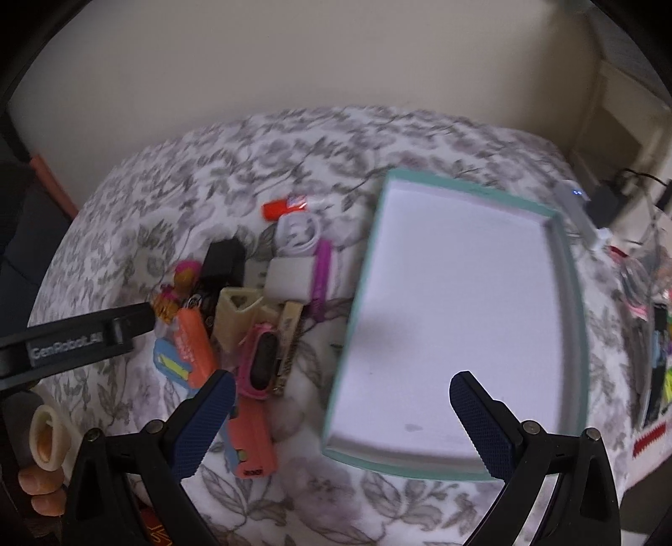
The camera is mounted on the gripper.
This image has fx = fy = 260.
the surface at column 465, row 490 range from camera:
5.8 inches.
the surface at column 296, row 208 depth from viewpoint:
10.8 inches.
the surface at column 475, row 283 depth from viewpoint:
8.9 inches.
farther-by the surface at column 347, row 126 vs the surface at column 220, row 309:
7.2 inches.
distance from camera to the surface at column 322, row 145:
14.0 inches.
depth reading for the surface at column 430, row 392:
7.5 inches.
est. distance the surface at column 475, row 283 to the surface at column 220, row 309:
9.1 inches.
